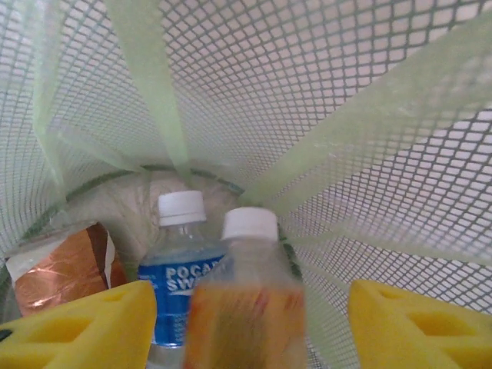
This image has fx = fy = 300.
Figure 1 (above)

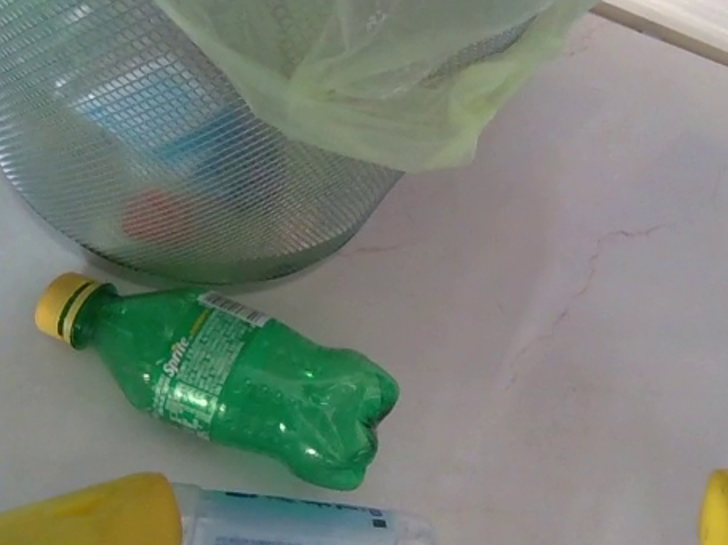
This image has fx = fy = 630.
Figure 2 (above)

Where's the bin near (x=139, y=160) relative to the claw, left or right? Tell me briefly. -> From what I can see, left.
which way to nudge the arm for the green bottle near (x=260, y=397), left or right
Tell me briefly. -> Left!
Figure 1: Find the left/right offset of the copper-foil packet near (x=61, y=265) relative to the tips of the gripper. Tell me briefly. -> Around 10.4 centimetres left.
